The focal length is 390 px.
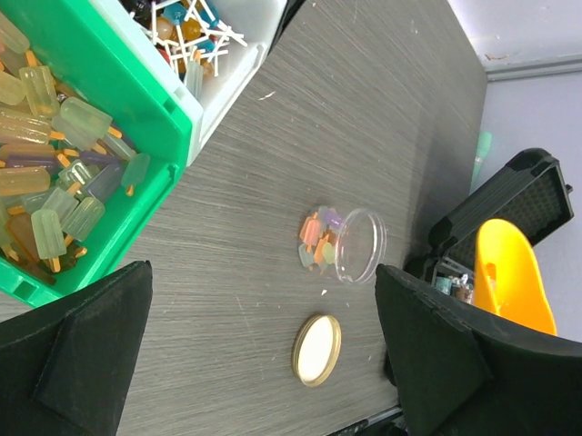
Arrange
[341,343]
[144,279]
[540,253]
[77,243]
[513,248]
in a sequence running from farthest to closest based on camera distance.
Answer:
[540,253] → [341,343] → [513,248] → [77,243] → [144,279]

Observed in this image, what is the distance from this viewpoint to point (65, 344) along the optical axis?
0.269ft

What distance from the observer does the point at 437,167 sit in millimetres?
729

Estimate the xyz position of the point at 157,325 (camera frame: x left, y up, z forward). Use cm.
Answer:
(10.5, -8.5, 30.3)

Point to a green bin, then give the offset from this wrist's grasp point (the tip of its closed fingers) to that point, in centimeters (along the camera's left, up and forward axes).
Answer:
[142,82], offset (6.3, 8.7, 4.3)

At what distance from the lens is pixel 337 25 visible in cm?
44.8

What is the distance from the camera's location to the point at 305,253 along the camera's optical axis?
17.14 inches

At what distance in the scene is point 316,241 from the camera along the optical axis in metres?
0.43

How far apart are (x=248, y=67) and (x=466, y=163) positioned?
69.6 centimetres

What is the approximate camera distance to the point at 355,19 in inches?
18.69

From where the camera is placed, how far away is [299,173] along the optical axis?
423 millimetres

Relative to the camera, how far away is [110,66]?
18.8 cm

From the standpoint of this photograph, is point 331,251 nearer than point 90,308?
No

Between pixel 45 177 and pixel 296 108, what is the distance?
25.6 centimetres

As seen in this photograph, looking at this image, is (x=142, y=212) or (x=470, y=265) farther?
(x=470, y=265)

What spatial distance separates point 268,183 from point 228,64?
0.417ft

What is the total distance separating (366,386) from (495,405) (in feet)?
1.89

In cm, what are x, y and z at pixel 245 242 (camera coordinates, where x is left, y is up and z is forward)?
(4.3, -2.4, 37.0)
